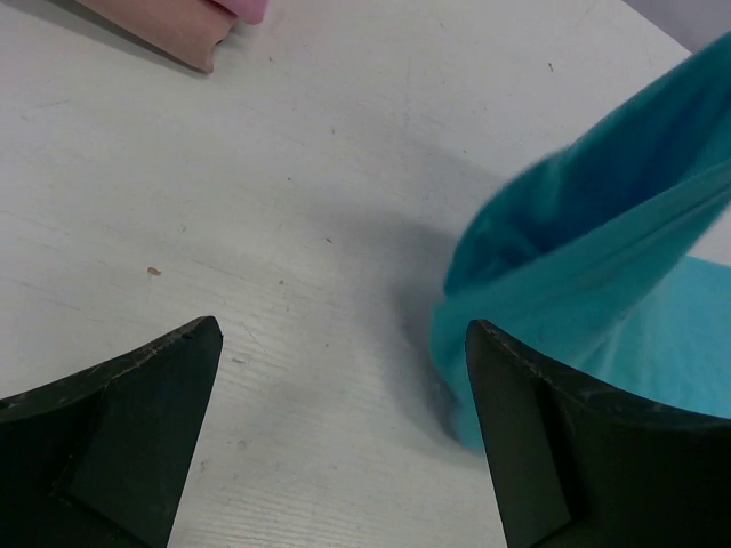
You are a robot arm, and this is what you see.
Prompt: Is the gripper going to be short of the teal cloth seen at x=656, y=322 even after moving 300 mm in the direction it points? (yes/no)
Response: No.

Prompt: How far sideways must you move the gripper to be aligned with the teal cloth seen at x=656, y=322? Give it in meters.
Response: Right: 0.248 m.

